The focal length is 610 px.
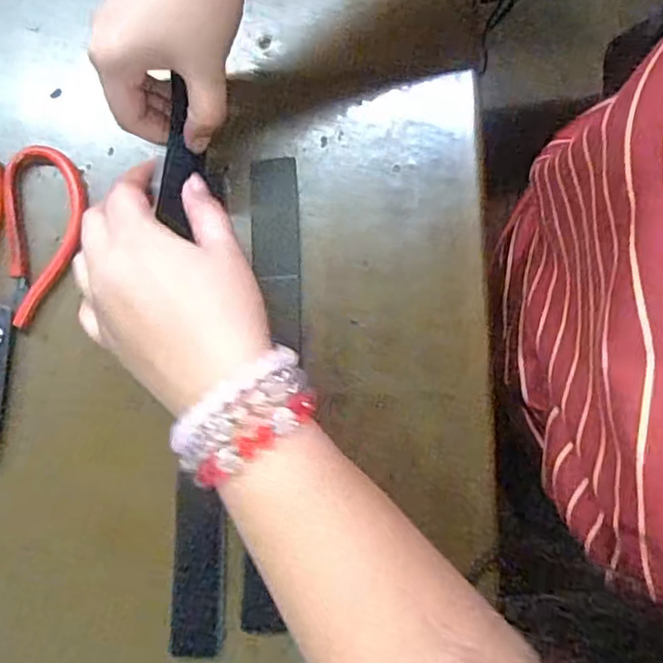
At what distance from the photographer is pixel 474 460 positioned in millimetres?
347

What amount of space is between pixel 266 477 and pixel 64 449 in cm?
16.8

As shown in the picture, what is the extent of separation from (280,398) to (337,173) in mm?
162

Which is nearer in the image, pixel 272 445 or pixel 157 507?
pixel 272 445

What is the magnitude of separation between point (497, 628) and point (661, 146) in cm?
19.6

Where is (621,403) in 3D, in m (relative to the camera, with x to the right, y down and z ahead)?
(0.102, 0.023, 0.229)

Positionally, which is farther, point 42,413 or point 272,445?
point 42,413

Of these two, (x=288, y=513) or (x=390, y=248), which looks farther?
(x=390, y=248)

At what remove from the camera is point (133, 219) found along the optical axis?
26.7 cm

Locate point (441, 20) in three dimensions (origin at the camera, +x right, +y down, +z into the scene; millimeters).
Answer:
(69, -194, 354)

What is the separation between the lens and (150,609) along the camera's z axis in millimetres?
350

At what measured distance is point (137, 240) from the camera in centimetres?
26.0

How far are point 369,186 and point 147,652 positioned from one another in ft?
0.900

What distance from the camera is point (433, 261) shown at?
35.8cm

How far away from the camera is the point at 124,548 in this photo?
354mm

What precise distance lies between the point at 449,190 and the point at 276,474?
0.199 metres

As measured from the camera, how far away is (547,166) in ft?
0.998

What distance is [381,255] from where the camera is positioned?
1.178 feet

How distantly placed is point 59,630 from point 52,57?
33.2 centimetres

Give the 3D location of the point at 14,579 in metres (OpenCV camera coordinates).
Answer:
(-0.169, 0.127, 0.351)

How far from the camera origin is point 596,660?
0.281 meters
